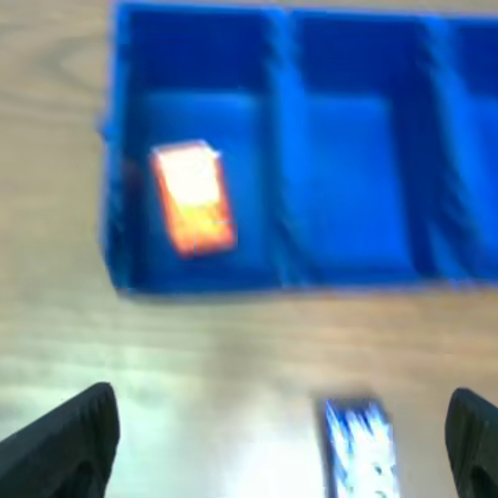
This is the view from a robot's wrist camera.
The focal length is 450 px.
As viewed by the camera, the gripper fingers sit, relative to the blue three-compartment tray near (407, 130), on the left.
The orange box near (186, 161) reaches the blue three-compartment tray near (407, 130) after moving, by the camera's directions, 14.7 centimeters right, 3.1 centimeters up and 4.8 centimeters forward.
